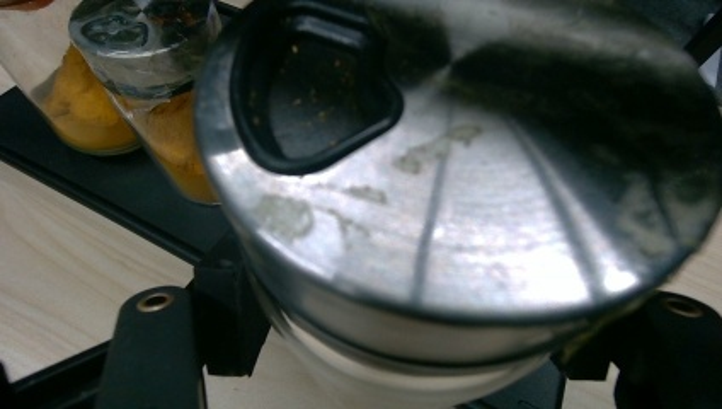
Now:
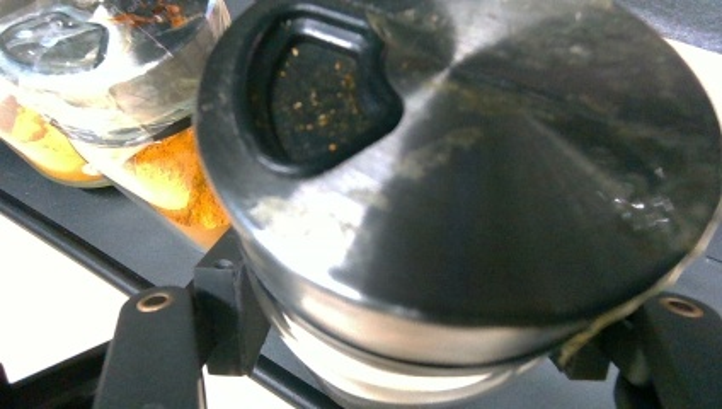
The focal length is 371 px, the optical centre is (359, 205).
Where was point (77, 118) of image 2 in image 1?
[126, 77]
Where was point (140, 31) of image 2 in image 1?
[167, 27]
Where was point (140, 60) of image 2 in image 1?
[168, 42]
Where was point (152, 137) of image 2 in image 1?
[171, 92]
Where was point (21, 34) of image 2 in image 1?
[95, 27]
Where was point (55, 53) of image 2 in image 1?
[117, 38]
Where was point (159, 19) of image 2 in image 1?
[179, 20]
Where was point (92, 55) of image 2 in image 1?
[140, 39]
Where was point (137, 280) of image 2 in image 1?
[144, 219]
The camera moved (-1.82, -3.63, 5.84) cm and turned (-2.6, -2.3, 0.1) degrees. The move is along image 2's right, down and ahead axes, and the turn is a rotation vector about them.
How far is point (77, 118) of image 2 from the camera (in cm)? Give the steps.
Match in image 1: (126, 77)
Lens distortion: small
Without the rotation = (126, 77) rotated by (2.6, 2.3, -0.1) degrees = (142, 62)
Parallax in x = 142 − 77 = 65 px
Pixels from centre = 142 − 359 = -217 px
Depth = (focal length × move right − pixels from centre × move ahead) ÷ parallax = (371 × (-1.82) − (-217) × 5.84) ÷ 65 = (-675.22 − (-1267.28)) ÷ 65 = 592.06 ÷ 65 = 9.1 cm
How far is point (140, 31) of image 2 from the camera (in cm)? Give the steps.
Match in image 1: (167, 27)
Lens distortion: small
Without the rotation = (167, 27) rotated by (2.6, 2.3, -0.1) degrees = (181, 10)
Parallax in x = 181 − 140 = 41 px
Pixels from centre = 181 − 359 = -178 px
Depth = (focal length × move right − pixels from centre × move ahead) ÷ parallax = (371 × (-1.82) − (-178) × 5.84) ÷ 41 = (-675.22 − (-1039.52)) ÷ 41 = 364.3 ÷ 41 = 8.9 cm
